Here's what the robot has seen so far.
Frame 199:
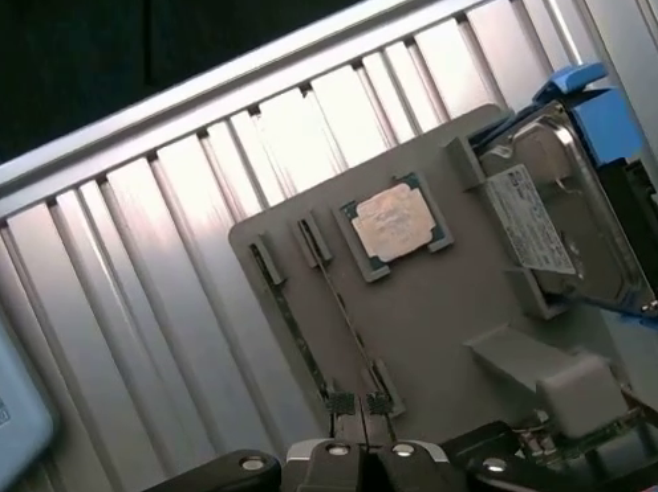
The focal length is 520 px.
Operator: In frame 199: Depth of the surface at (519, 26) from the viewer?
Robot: 36.5 cm
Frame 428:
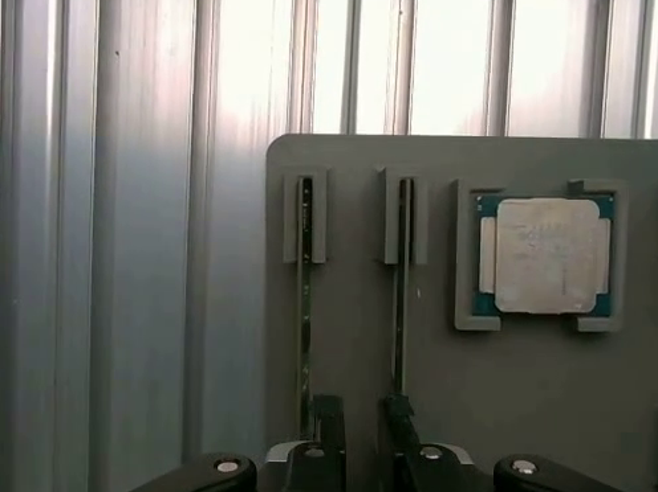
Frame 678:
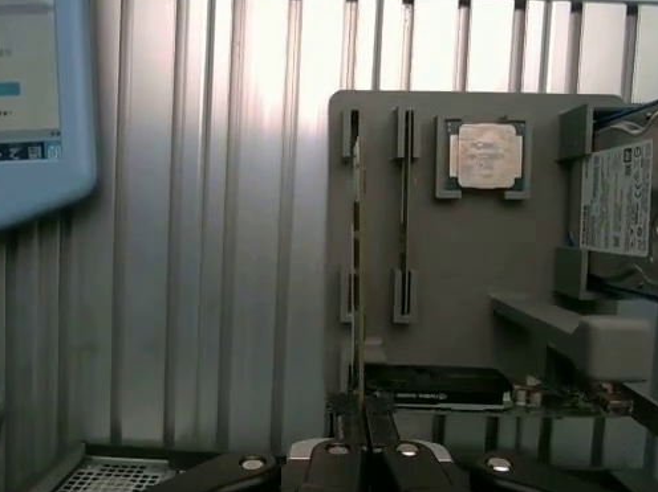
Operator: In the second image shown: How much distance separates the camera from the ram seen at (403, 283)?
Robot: 18.1 cm
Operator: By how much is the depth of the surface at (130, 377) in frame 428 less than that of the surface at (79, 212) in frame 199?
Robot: 15.3 cm
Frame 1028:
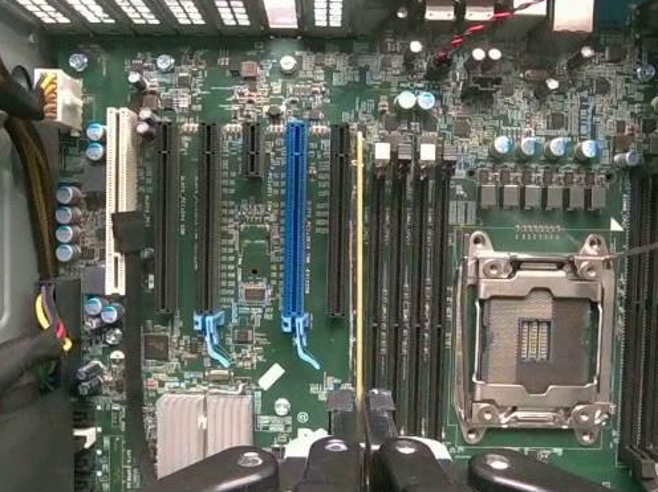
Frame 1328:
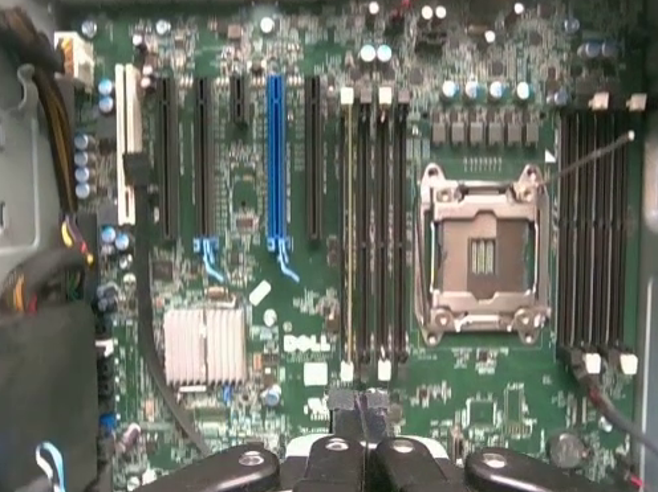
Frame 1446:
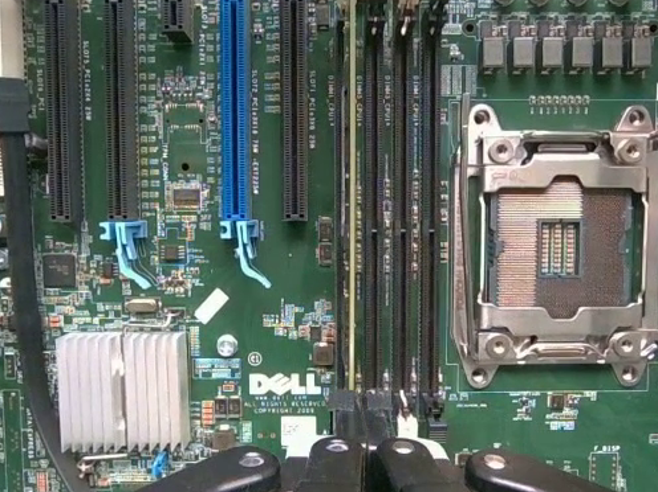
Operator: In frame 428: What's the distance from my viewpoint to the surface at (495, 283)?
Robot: 19.6 cm
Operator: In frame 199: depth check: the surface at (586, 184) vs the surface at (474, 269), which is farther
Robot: The surface at (474, 269)
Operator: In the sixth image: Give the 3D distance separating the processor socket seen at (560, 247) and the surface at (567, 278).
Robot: 1.1 cm
